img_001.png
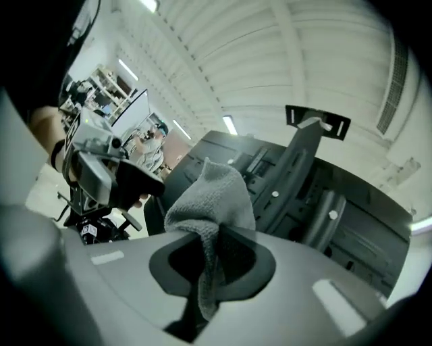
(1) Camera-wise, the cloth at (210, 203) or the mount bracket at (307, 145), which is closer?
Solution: The cloth.
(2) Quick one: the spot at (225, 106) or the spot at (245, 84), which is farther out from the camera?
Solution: The spot at (225, 106).
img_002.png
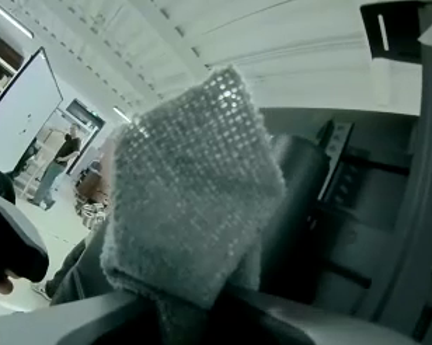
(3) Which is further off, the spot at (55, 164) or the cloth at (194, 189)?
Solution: The spot at (55, 164).
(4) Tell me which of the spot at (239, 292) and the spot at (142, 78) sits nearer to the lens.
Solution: The spot at (239, 292).
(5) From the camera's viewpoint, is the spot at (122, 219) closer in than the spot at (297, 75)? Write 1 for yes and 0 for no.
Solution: 1
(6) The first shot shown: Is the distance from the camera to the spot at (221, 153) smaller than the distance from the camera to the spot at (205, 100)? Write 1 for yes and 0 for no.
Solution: 1
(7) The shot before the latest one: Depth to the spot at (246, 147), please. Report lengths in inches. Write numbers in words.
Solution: Eighteen inches.
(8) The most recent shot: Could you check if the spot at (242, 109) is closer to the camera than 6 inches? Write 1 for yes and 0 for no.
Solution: 1
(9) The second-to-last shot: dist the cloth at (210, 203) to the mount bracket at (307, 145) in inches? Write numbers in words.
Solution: Eleven inches.
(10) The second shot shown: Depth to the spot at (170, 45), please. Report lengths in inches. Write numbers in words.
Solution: Seventy-seven inches.
